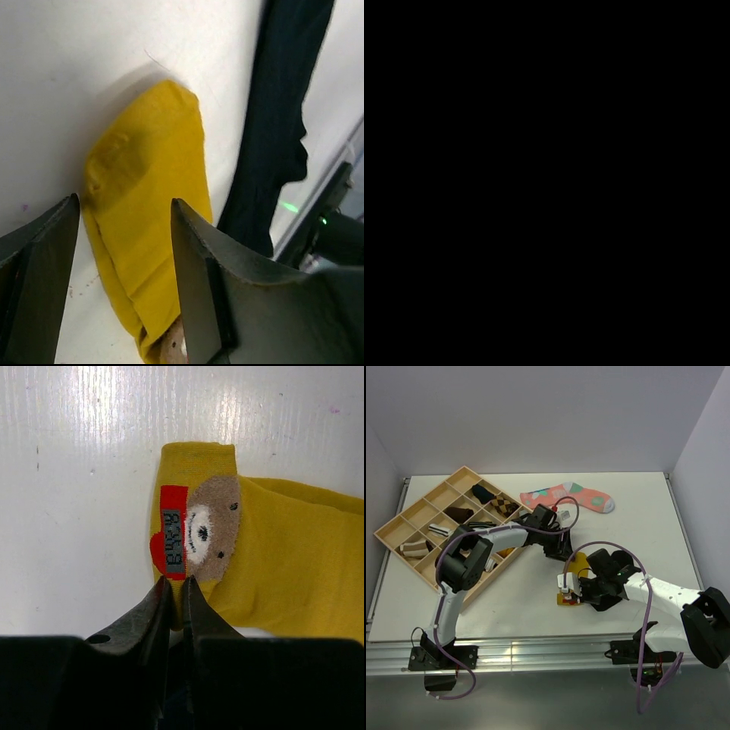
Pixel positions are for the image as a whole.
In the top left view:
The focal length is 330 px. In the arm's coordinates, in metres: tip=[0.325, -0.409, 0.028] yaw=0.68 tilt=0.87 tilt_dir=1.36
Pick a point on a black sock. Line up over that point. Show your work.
Black sock: pixel (279, 113)
Going straight down, the gripper lands at: (117, 200)
Error right in the image ≈ 0.158 m
Error up in the image ≈ 0.017 m
Image right, in the arm's axes = (cos(yaw), sin(yaw)) = (cos(0.68), sin(0.68)) = (0.778, 0.629)
Image up, in the arm's axes = (-sin(yaw), cos(yaw)) = (-0.629, 0.778)
Move = error right × image right + error up × image up = 0.158 × (0.778, 0.629) + 0.017 × (-0.629, 0.778) = (0.112, 0.113) m
Goal = tip + move = (0.325, -0.409) + (0.112, 0.113) = (0.437, -0.296) m
Length of the move = √(0.112² + 0.113²) = 0.159 m
Lined up before the move (within 0.02 m)? 0.159 ≥ 0.02, so no
